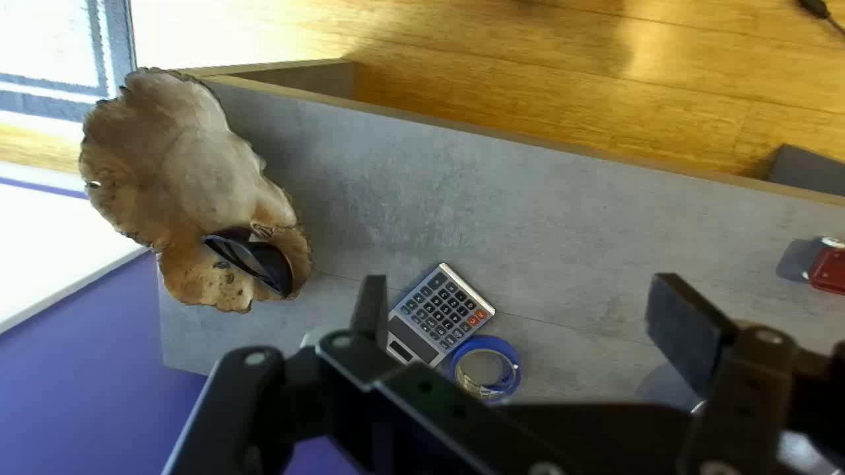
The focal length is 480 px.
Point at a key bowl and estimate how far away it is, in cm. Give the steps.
Position in the image: (191, 165)
Endpoints: (115, 97), (263, 300)
Size in pixels = √((263 − 115)² + (300 − 97)²) = 251 px
True size ≈ 29.3 cm
Distance from the camera = focal length × true size / size in pixels = 480 × 29.3 / 251 = 56.0 cm
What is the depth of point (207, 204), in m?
0.63
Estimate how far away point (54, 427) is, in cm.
62.2
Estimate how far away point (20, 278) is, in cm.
89.4
